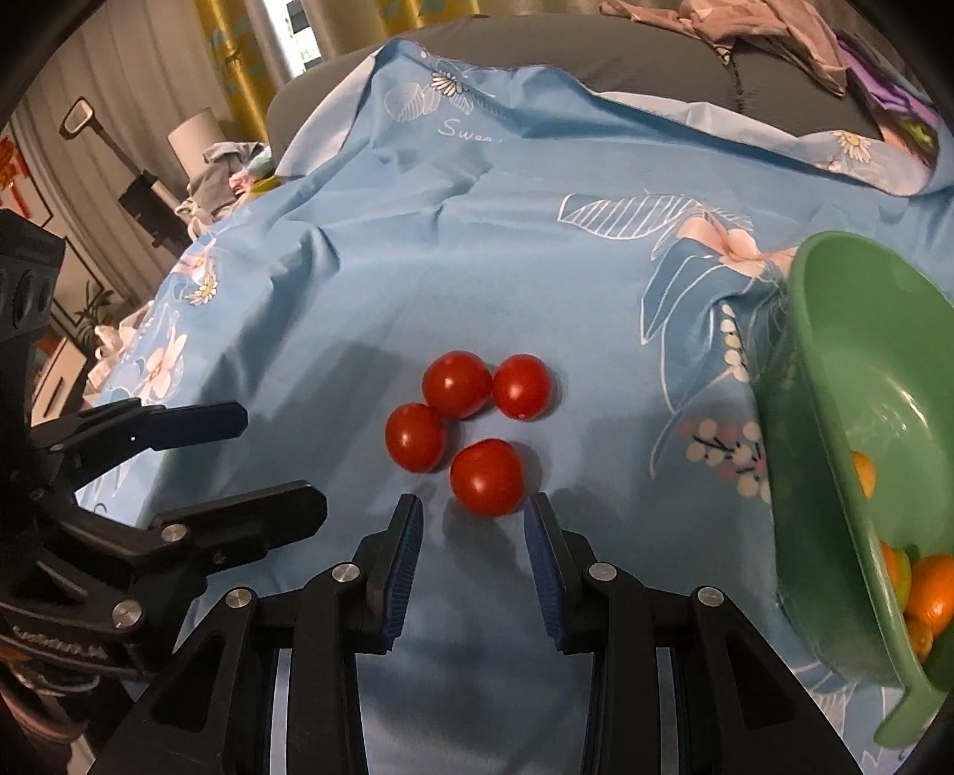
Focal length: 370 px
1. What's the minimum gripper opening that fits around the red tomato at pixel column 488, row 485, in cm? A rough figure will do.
Around 3 cm.
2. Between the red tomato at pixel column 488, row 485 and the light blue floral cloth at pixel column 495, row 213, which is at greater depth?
The light blue floral cloth.
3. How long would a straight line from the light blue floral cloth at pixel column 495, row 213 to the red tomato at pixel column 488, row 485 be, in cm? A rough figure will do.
Around 19 cm.
